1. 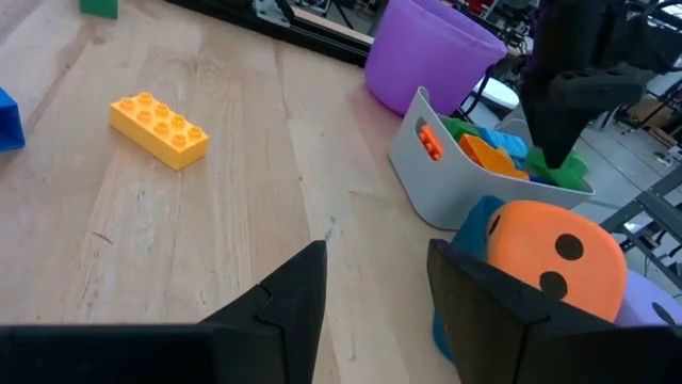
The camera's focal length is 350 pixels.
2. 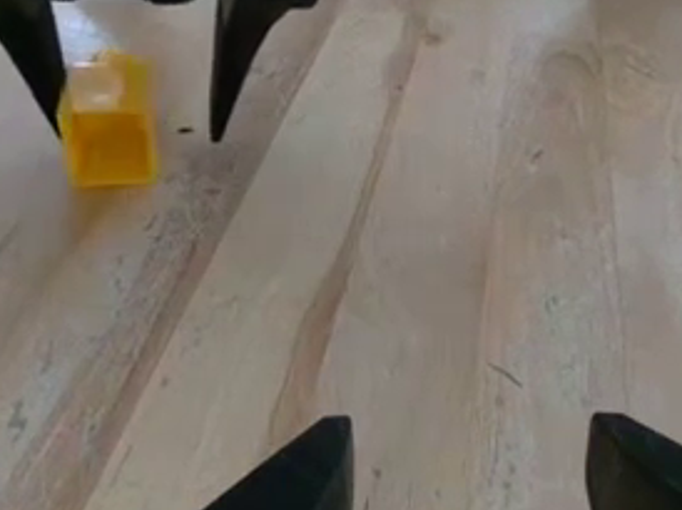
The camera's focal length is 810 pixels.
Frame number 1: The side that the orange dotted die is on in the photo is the right.
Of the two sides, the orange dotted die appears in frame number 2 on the left.
